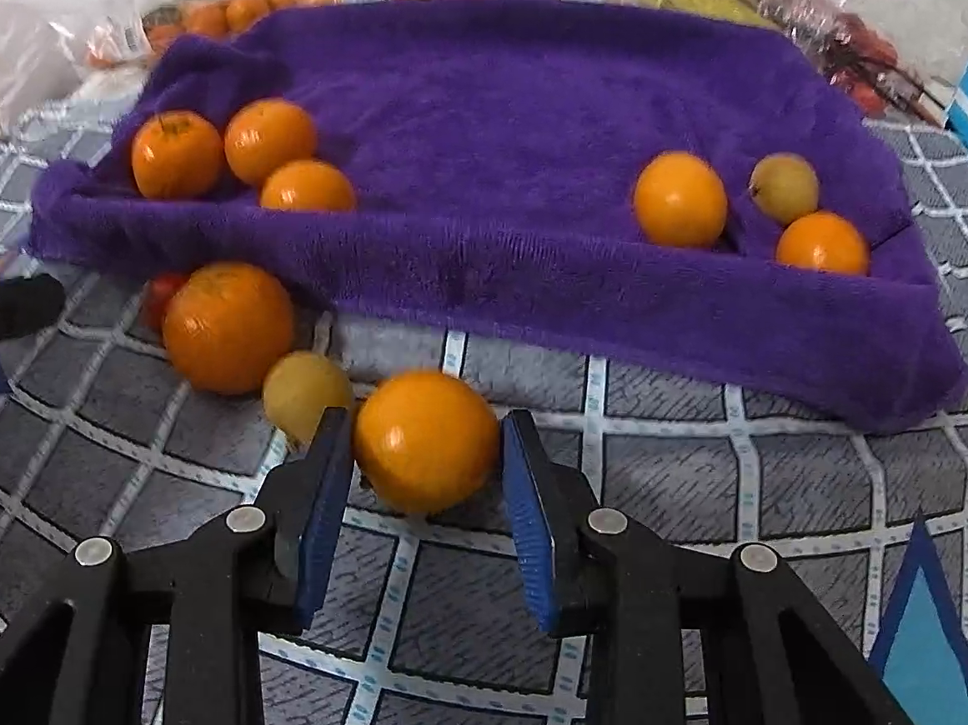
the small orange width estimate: 31 mm
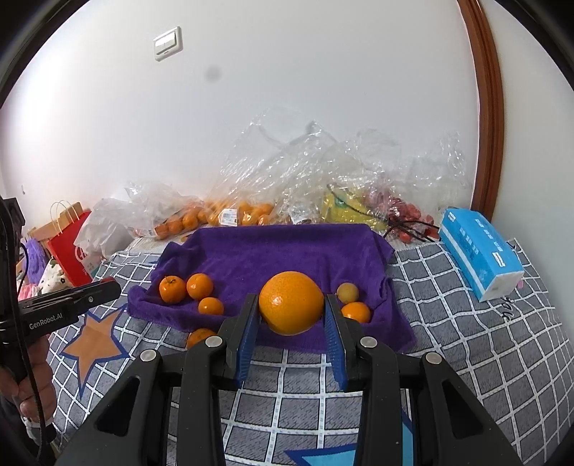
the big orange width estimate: 32 mm
